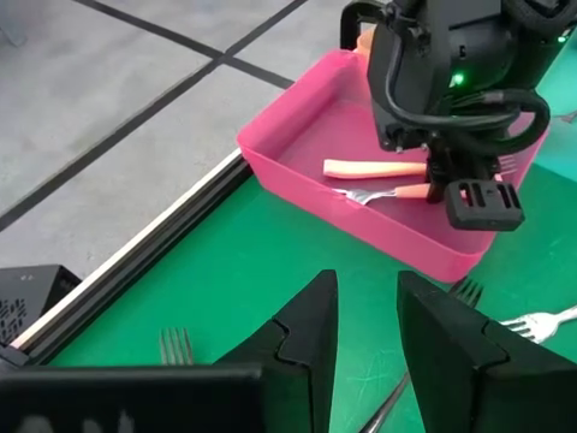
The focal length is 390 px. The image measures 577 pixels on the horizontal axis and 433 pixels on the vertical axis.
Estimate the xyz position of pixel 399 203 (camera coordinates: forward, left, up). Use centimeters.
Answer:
(39.4, -11.6, 1.3)

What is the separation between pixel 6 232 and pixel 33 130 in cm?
58.9

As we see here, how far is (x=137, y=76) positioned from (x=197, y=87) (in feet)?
1.185

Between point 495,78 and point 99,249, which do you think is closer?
point 495,78

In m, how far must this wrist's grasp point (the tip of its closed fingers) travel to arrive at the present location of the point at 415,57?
0.153

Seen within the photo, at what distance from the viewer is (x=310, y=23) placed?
2197 millimetres

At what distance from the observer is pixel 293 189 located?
0.380 metres

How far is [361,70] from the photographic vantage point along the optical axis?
1.509ft

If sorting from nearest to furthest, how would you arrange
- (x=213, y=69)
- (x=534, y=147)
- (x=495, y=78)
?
(x=495, y=78), (x=534, y=147), (x=213, y=69)

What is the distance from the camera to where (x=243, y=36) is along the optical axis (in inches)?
86.47

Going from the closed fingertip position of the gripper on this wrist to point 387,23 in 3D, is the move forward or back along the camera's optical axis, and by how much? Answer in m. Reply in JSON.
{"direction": "forward", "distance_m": 0.108}

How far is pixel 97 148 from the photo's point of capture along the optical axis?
5.957 ft

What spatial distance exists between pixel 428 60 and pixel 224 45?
2190 mm

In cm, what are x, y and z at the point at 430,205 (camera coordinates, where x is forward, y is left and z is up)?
(38.7, -14.7, 1.2)

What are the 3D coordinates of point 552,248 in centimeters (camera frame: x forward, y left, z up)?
(34.1, -24.9, -3.0)

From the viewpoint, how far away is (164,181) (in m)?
1.646

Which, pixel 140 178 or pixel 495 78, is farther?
pixel 140 178

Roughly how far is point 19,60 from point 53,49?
18.1 cm

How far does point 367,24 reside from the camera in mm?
595

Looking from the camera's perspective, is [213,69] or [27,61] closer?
[213,69]

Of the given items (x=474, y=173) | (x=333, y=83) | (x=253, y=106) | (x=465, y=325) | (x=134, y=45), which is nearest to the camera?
(x=465, y=325)

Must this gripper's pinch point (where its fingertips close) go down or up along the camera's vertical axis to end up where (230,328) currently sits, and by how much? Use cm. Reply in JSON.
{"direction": "down", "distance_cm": 7.8}

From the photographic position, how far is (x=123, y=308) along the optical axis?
375 mm

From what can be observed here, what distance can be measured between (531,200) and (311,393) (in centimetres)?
39.9

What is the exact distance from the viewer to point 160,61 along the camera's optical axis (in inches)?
84.98

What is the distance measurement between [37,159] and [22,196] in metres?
0.210

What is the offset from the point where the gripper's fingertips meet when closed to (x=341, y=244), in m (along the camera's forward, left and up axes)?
(0.271, -0.031, -0.008)
